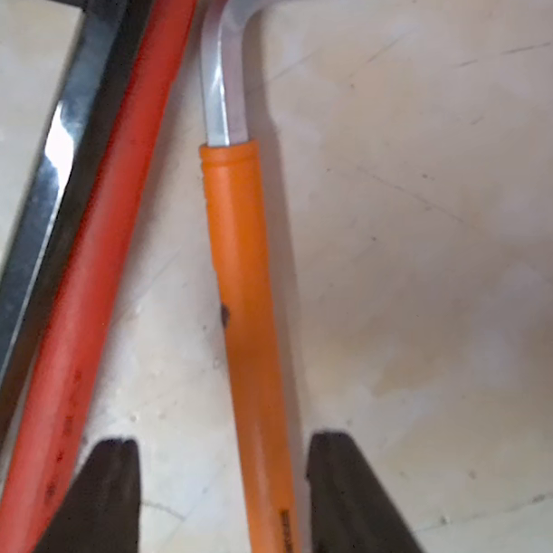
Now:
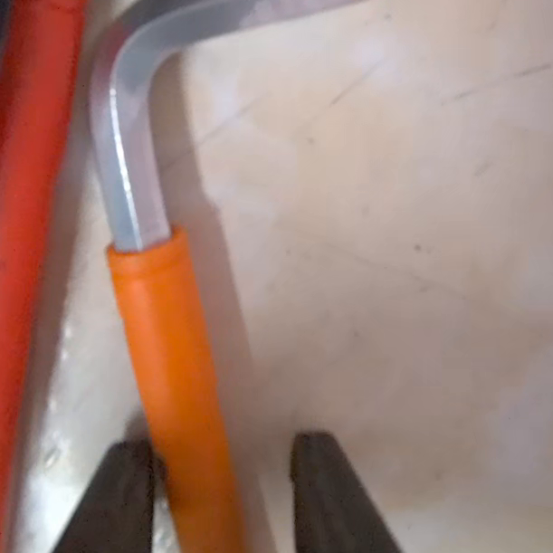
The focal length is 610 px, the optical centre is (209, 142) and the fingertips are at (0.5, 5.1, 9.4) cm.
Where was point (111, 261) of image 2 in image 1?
[203, 154]
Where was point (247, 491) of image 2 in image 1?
[283, 355]
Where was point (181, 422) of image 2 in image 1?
[242, 282]
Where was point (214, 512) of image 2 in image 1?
[261, 364]
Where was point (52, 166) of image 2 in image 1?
[169, 83]
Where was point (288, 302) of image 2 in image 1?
[324, 209]
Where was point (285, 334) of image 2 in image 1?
[320, 234]
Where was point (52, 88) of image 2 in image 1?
[178, 25]
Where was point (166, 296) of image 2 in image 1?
[241, 183]
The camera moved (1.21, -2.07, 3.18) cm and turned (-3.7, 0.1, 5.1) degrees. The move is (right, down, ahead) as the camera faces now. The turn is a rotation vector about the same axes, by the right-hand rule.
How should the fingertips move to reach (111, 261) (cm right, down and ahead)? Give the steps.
Same point in image 1: (203, 154)
Lens distortion: small
Without the rotation = (203, 154) rotated by (3.7, -0.1, -5.1) degrees = (201, 115)
Parallax in y = 115 − 261 = -146 px
Pixels from centre = 115 − 142 = -27 px
Depth = (focal length × move down − pixels from centre × move ahead) / parallax = (610 × (-2.07) − (-27) × 3.18) / (-146) = (-1262.7 − (-85.86)) / (-146) = -1176.84 / (-146) = 8.1 cm
Right of the camera = (x − centre x) × depth / focal length = (111 − 209) × 8.1 / 610 = -1.3 cm
Down from the camera = (y − centre y) × depth / focal length = (261 − 142) × 8.1 / 610 = 1.6 cm
Offset = (right, down, depth) − fingertips = (-1.3, 1.6, 8.1) − (0.5, 5.1, 9.4) = (-1.8, -3.5, -1.3) cm
Between the fingers? no
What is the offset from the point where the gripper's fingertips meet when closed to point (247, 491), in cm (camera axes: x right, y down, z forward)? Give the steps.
Same point in image 1: (283, 355)
Lens distortion: small
Without the rotation = (283, 355) rotated by (3.7, -0.1, -5.1) degrees = (297, 305)
Parallax in y = 305 − 491 = -186 px
Pixels from centre = 305 − 142 = 163 px
Depth = (focal length × move down − pixels from centre × move ahead) / parallax = (610 × (-2.07) − 163 × 3.18) / (-186) = (-1262.7 − 518.34) / (-186) = -1781.04 / (-186) = 9.6 cm
Right of the camera ≈ 0.6 cm
Down from the camera ≈ 5.1 cm
Offset = (right, down, depth) − fingertips = (0.6, 5.1, 9.6) − (0.5, 5.1, 9.4) = (0.1, 0.0, 0.2) cm
Between the fingers? yes
